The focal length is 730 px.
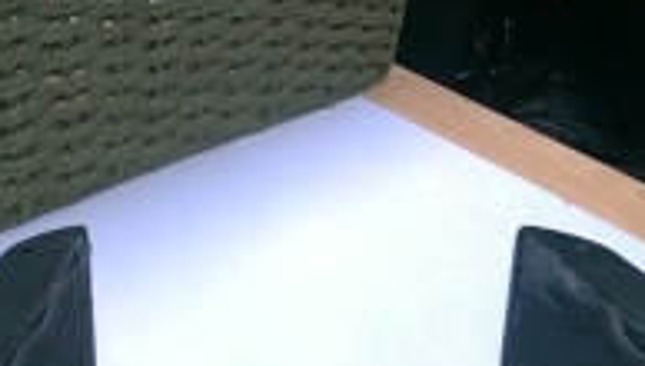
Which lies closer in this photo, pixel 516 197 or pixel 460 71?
pixel 516 197

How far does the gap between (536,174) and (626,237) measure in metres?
0.09

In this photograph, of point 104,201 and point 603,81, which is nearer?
point 104,201

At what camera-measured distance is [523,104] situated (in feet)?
6.60

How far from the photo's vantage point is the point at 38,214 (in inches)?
12.21

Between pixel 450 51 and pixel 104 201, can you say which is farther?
pixel 450 51

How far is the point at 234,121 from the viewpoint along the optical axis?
38.2cm

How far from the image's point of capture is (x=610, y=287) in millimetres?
84

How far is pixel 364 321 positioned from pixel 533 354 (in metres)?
0.20

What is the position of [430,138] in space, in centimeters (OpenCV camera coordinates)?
(6.1, -2.5, 42.9)

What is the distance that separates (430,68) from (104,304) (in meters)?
1.56

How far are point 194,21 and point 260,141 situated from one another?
0.09m

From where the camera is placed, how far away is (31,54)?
27.0 cm

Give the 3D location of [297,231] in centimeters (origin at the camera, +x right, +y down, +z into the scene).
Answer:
(-1.2, 2.3, 33.6)

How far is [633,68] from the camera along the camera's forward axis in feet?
5.74

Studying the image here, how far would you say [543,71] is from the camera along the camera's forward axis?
2015mm

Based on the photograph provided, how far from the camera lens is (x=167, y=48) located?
0.32 metres

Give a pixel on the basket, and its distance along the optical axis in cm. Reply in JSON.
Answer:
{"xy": [1, 81], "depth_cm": 26.5}
